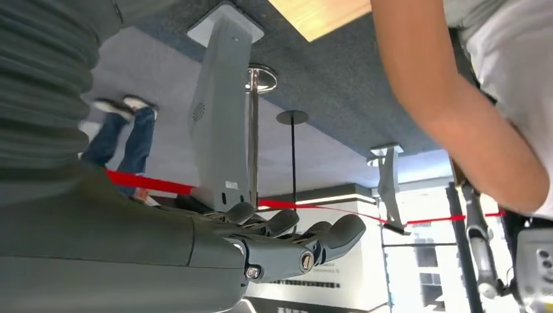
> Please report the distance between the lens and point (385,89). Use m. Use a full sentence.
Point (385,89) appears at a camera distance of 2.02 m.
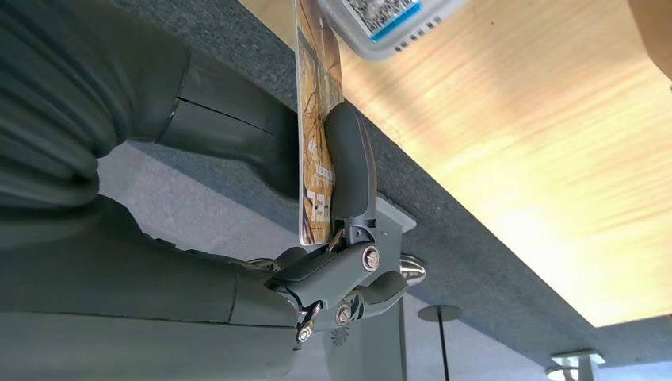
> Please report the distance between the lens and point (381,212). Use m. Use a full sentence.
Point (381,212) appears at a camera distance of 1.41 m.
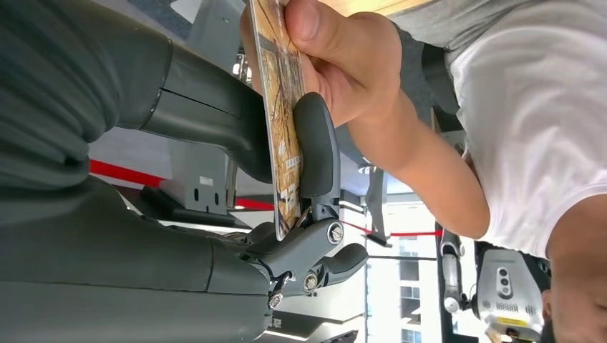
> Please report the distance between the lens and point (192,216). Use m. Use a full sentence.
Point (192,216) appears at a camera distance of 1.12 m.
